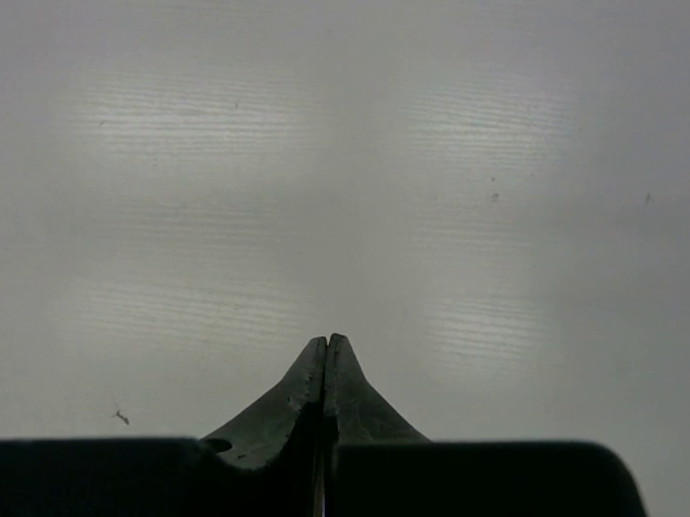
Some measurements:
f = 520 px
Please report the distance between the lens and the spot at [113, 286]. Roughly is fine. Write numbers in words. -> thirteen inches
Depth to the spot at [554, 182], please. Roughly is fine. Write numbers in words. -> twelve inches
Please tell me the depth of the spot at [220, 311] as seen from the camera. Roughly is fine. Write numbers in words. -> thirteen inches
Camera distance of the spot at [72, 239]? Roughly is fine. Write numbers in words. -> thirteen inches
